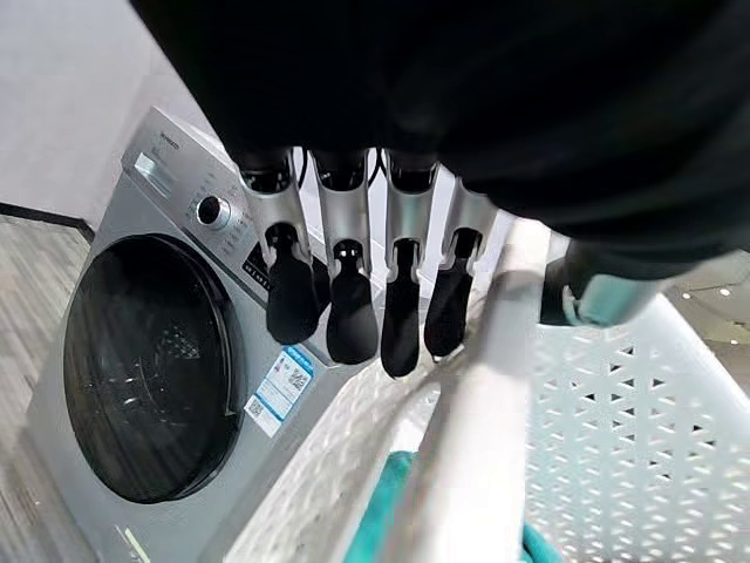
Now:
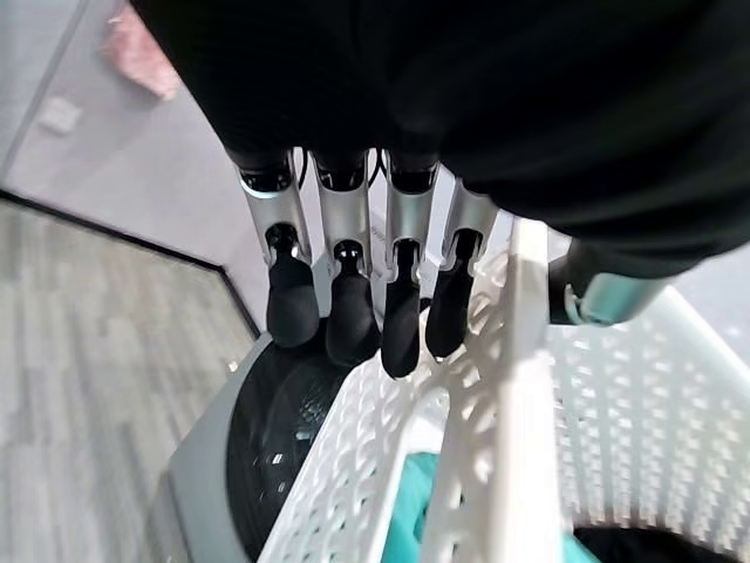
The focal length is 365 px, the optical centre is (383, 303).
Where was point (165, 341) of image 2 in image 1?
[13, 304]
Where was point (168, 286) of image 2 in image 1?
[11, 248]
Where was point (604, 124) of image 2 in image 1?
on the gripper
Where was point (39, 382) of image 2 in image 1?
out of view
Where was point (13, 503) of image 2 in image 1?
out of view
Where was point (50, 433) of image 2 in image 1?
out of view
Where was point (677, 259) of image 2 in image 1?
on the gripper
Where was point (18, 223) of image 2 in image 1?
out of view
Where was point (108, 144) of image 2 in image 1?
out of view
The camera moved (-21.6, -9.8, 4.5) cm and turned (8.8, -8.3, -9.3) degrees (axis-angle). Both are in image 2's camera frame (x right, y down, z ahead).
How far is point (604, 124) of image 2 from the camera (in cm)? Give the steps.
In image 1: it moves with the camera, so can't triangulate
Depth ≈ 4.5 cm
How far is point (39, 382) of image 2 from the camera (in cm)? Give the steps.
In image 1: out of view, so can't triangulate
Depth ≈ 75.8 cm
